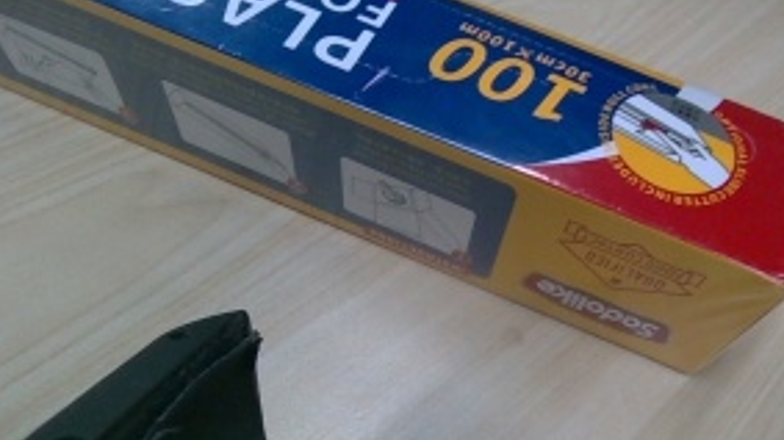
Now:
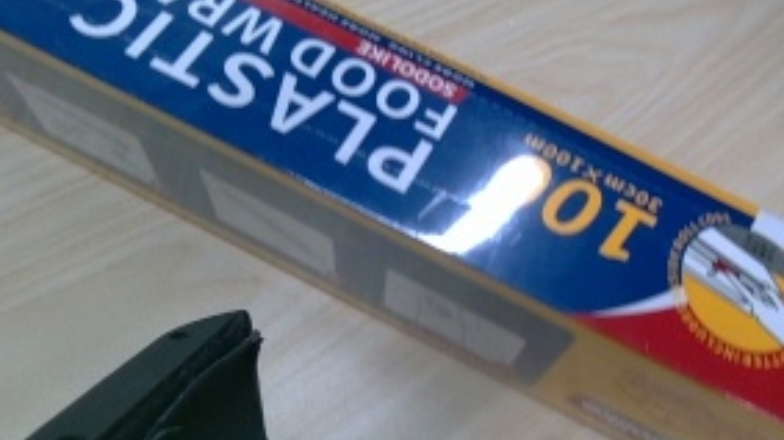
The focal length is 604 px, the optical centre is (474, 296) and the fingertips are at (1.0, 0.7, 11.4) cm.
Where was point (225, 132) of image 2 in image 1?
[181, 27]
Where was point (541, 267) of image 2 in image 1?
[480, 128]
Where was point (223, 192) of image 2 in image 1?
[185, 103]
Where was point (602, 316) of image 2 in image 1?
[538, 165]
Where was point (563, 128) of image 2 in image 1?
[495, 19]
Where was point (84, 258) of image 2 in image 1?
[57, 186]
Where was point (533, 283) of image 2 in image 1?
[473, 141]
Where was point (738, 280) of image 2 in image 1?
[666, 136]
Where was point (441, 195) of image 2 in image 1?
[383, 72]
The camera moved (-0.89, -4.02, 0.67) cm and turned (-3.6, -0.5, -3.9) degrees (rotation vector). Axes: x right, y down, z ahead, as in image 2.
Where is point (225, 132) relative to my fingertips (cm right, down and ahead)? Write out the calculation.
Same point in image 1: (181, 27)
Lens distortion: small
Without the rotation = (181, 27) rotated by (3.6, 0.5, 3.9) degrees = (199, -39)
Parallax in y = -39 - 132 = -171 px
Pixels from centre = -39 - 296 = -335 px
Depth = (focal length * move down - pixels from centre * move ahead) / parallax = (604 * (-4.02) - (-335) * 0.67) / (-171) = (-2428.08 - (-224.45)) / (-171) = -2203.63 / (-171) = 12.9 cm
Right of the camera = (x - centre x) * depth / focal length = (225 - 474) * 12.9 / 604 = -5.3 cm
Down from the camera = (y - centre y) * depth / focal length = (132 - 296) * 12.9 / 604 = -3.5 cm
Offset = (right, down, depth) - fingertips = (-5.3, -3.5, 12.9) - (1.0, 0.7, 11.4) = (-6.3, -4.2, 1.5) cm
Between the fingers? no
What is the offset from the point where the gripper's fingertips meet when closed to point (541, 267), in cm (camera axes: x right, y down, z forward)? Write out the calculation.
Same point in image 1: (480, 128)
Lens distortion: small
Without the rotation = (480, 128) rotated by (3.6, 0.5, 3.9) degrees = (498, 87)
Parallax in y = 87 - 267 = -180 px
Pixels from centre = 87 - 296 = -209 px
Depth = (focal length * move down - pixels from centre * move ahead) / parallax = (604 * (-4.02) - (-209) * 0.67) / (-180) = (-2428.08 - (-140.03)) / (-180) = -2288.05 / (-180) = 12.7 cm
Right of the camera = (x - centre x) * depth / focal length = (541 - 474) * 12.7 / 604 = 1.4 cm
Down from the camera = (y - centre y) * depth / focal length = (267 - 296) * 12.7 / 604 = -0.6 cm
Offset = (right, down, depth) - fingertips = (1.4, -0.6, 12.7) - (1.0, 0.7, 11.4) = (0.4, -1.3, 1.3) cm
Between the fingers? no
